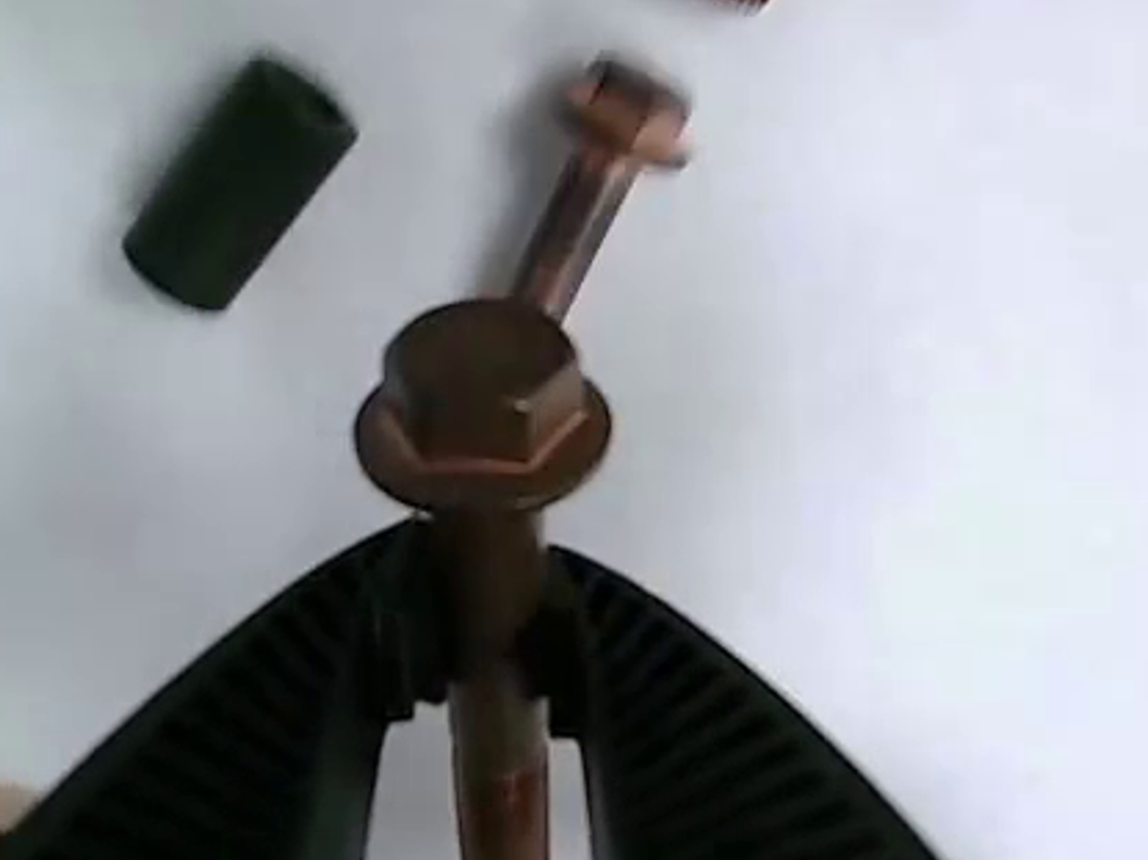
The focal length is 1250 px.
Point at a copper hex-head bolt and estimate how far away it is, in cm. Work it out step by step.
Pixel: (626, 114)
Opposite edges: (583, 281), (642, 71)
Span in the image = √((642 - 583)² + (281 - 71)²) = 218 px
Actual span ≈ 3.2 cm
Distance = focal length · actual span / span in the image = 1250 · 3.2 / 218 = 18.3 cm
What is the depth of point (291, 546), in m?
0.209
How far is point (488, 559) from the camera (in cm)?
11.4
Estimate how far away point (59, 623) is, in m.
0.213
